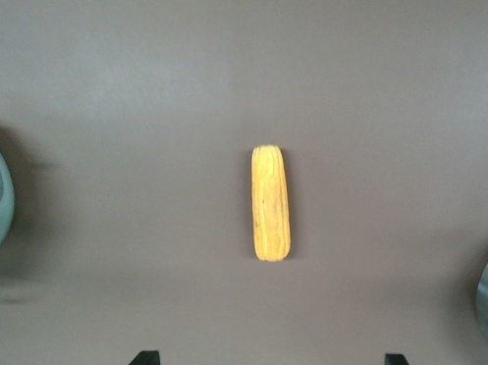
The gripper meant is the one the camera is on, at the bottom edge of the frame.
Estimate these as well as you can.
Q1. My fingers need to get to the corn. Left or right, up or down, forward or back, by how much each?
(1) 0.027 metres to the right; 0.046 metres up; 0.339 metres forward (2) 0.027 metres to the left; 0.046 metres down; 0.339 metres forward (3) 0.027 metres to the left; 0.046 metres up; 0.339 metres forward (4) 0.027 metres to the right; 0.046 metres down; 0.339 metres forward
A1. (3) 0.027 metres to the left; 0.046 metres up; 0.339 metres forward

